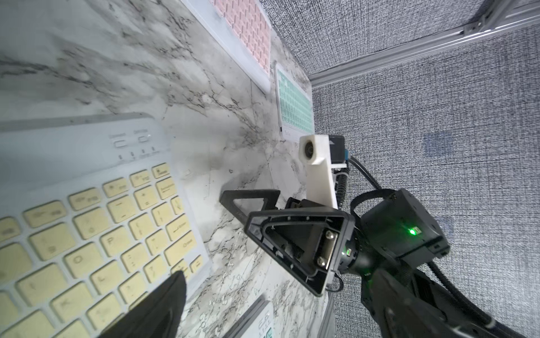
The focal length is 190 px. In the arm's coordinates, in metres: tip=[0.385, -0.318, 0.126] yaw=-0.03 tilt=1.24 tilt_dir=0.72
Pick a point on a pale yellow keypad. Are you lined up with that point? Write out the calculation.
Pale yellow keypad: pixel (53, 241)
Going straight down, the gripper lands at: (142, 259)
Error right in the image ≈ -0.049 m
Error up in the image ≈ 0.017 m
Image right, in the arm's axes = (cos(yaw), sin(yaw)) = (cos(-0.03), sin(-0.03)) = (1.000, -0.030)
Image up, in the arm's axes = (-sin(yaw), cos(yaw)) = (0.030, 1.000)
Move = error right · image right + error up · image up = -0.049 · (1.000, -0.030) + 0.017 · (0.030, 1.000) = (-0.048, 0.018) m
Goal = tip + move = (0.385, -0.318) + (-0.048, 0.018) = (0.337, -0.300) m
Length of the move = √((-0.048)² + 0.018²) = 0.051 m
Lined up (within 0.02 m)? 0.051 ≥ 0.02, so no
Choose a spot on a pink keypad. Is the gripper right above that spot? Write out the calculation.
Pink keypad: pixel (240, 12)
Going straight down, the gripper lands at: (142, 259)
Error right in the image ≈ 0.086 m
Error up in the image ≈ 0.312 m
Image right, in the arm's axes = (cos(yaw), sin(yaw)) = (cos(-0.03), sin(-0.03)) = (1.000, -0.030)
Image up, in the arm's axes = (-sin(yaw), cos(yaw)) = (0.030, 1.000)
Move = error right · image right + error up · image up = 0.086 · (1.000, -0.030) + 0.312 · (0.030, 1.000) = (0.095, 0.309) m
Goal = tip + move = (0.385, -0.318) + (0.095, 0.309) = (0.480, -0.009) m
Length of the move = √(0.095² + 0.309²) = 0.323 m
Lined up (within 0.02 m)? 0.323 ≥ 0.02, so no
